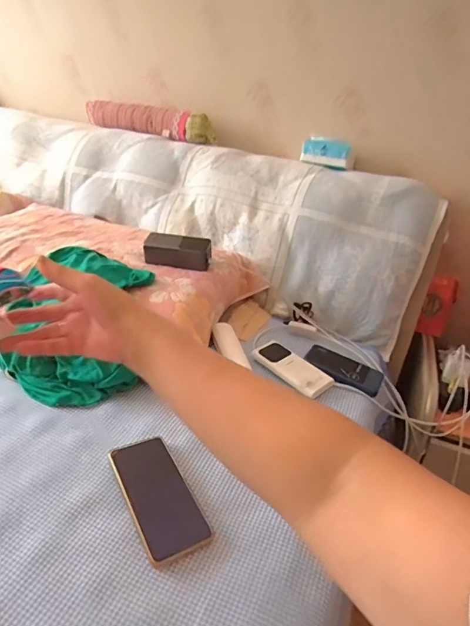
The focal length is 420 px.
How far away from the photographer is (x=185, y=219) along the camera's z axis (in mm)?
1015

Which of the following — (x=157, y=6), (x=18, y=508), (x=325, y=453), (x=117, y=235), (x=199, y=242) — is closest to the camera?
(x=325, y=453)

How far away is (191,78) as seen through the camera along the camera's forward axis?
120.3cm

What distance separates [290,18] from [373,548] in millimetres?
1171

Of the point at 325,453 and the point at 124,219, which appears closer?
the point at 325,453

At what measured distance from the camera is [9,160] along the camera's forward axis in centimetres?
117.3

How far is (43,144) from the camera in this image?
1.15 m

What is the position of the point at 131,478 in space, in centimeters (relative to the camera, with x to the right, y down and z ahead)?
(-13.1, 21.0, 52.6)

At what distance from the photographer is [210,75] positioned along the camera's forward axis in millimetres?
1190

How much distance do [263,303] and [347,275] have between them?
0.20m

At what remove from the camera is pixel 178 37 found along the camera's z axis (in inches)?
45.61

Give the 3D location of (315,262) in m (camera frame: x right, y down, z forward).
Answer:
(0.180, -0.112, 0.931)

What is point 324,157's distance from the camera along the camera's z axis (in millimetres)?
1018

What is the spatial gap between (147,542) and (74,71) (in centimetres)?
133.7

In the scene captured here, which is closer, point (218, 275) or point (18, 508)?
point (18, 508)

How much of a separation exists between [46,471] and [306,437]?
39.4 cm

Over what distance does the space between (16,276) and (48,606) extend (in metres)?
0.33

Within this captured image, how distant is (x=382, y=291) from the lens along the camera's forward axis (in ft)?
2.95

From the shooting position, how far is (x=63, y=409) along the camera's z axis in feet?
2.07

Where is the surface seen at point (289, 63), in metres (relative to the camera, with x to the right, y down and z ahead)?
(0.146, -0.662, 1.103)

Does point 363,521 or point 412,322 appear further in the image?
point 412,322

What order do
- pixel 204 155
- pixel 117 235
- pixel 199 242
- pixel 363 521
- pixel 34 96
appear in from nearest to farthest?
pixel 363 521 → pixel 199 242 → pixel 117 235 → pixel 204 155 → pixel 34 96

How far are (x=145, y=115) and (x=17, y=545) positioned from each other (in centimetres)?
106.4
